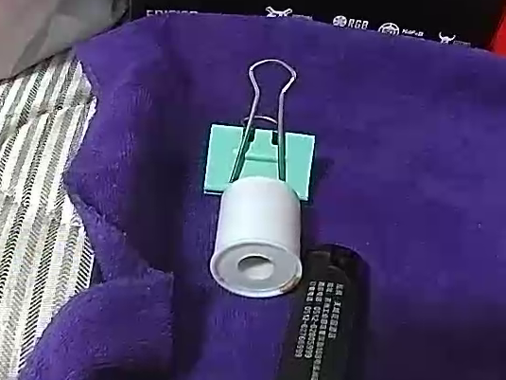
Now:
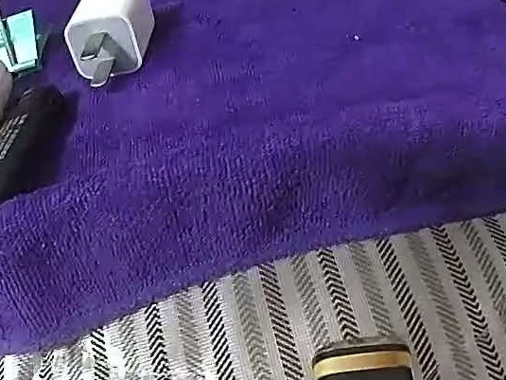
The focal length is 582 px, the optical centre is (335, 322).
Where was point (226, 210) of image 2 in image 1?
out of view
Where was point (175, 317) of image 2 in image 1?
out of view
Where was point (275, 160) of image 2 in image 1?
out of view
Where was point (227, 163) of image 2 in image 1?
out of view
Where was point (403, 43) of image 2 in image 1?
out of view
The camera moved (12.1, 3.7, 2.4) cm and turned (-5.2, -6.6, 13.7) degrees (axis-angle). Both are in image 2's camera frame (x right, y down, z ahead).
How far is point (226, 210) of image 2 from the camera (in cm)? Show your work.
In image 1: out of view, so can't triangulate
Estimated depth ≈ 13.0 cm
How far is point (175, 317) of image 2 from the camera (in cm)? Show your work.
In image 1: out of view, so can't triangulate
Estimated depth ≈ 14.5 cm
